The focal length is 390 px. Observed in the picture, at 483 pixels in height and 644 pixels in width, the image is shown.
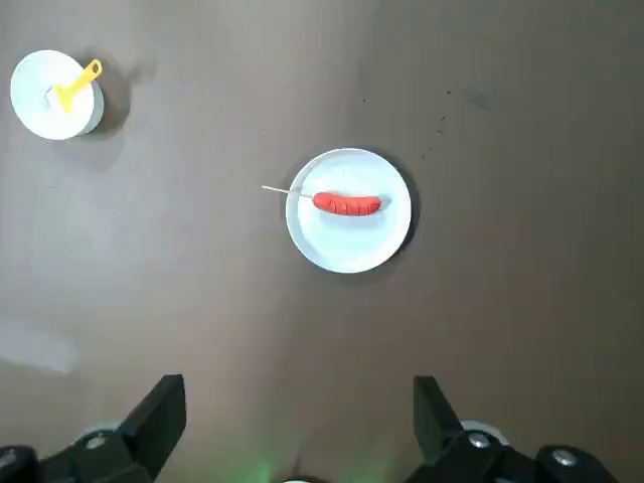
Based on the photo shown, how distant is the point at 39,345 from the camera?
0.65m

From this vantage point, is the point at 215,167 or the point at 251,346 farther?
the point at 251,346

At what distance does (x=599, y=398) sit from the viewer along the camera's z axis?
62.1 cm

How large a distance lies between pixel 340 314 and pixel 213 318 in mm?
205

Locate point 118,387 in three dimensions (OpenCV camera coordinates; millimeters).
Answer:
(-349, 247, 658)

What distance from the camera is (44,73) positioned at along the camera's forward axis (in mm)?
558

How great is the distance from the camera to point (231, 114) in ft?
1.89

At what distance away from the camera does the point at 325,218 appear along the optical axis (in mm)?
592

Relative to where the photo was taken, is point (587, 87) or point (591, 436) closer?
point (587, 87)

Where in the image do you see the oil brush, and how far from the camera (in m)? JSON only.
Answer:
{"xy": [77, 89], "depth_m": 0.542}

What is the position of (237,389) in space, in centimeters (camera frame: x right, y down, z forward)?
(-14.3, 24.5, 64.9)

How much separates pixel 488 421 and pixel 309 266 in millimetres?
391

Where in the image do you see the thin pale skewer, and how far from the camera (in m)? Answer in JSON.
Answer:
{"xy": [284, 191], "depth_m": 0.588}

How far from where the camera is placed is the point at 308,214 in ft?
1.94

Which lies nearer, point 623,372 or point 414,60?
point 414,60

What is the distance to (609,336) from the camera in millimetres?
604

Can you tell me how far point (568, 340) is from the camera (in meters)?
0.61

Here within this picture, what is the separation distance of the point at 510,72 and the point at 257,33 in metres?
0.36

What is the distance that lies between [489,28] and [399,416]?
60.4 cm
